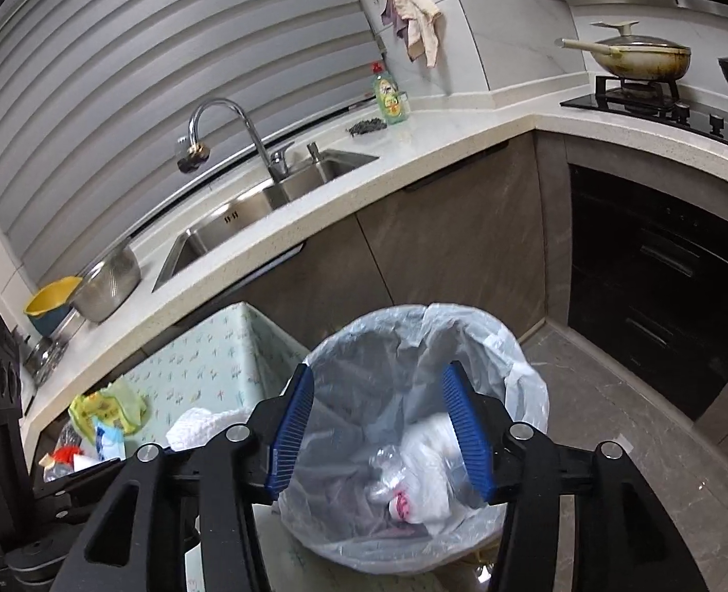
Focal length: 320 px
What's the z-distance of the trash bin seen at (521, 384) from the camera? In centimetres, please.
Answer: 22.2
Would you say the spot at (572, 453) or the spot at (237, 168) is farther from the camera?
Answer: spot at (237, 168)
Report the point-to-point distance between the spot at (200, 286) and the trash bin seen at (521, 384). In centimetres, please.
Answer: 51.1
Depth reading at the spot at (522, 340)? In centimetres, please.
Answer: 103.6
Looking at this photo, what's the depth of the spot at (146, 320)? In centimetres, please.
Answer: 49.2
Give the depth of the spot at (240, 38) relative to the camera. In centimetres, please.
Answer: 75.6
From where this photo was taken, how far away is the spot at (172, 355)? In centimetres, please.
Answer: 48.2
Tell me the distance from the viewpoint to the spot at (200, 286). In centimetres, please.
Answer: 51.1
